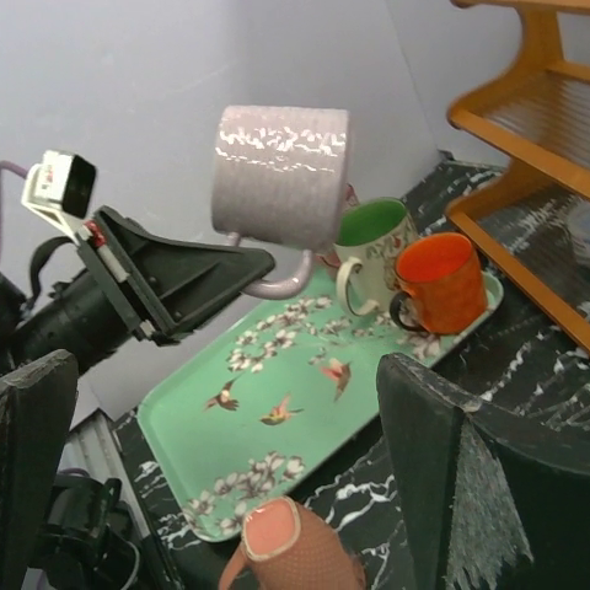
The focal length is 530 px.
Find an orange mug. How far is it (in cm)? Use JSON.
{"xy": [438, 263], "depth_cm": 59.7}
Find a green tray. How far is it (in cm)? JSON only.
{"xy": [235, 460], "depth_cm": 62.2}
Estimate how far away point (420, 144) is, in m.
0.944
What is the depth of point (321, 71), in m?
0.816
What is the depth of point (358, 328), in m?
0.692
